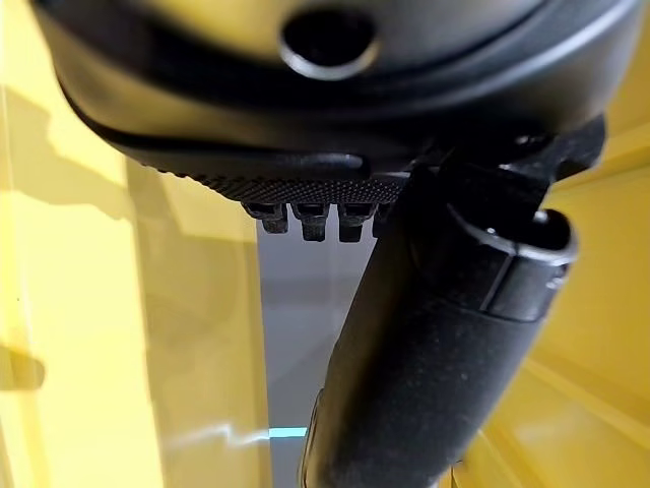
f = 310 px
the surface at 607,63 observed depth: 43 millimetres
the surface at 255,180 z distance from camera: 79 millimetres
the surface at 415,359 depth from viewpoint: 72 millimetres
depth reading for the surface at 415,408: 76 millimetres
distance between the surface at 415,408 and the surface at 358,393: 15 millimetres
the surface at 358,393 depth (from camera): 80 millimetres
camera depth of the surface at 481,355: 68 millimetres
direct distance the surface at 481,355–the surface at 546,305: 17 millimetres
